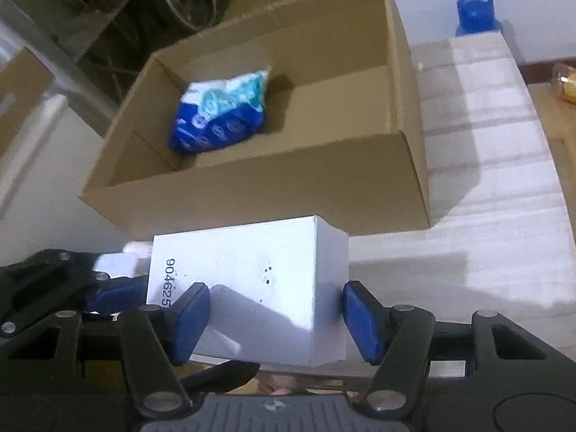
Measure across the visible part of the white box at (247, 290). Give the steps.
Physical span ≈ 4.9 cm
Endpoints: (245, 360), (249, 224)
Span in pixels = √((249 − 245)² + (360 − 224)²) = 136 px
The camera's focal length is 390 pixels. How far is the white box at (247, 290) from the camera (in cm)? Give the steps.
Depth = focal length × physical span ÷ span in pixels = 390 × 4.9 ÷ 136 = 14.1 cm
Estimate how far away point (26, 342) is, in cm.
6.8
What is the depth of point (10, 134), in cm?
65.5
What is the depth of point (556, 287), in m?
0.20
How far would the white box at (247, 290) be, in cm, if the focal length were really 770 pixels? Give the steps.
Depth = focal length × physical span ÷ span in pixels = 770 × 4.9 ÷ 136 = 27.7 cm
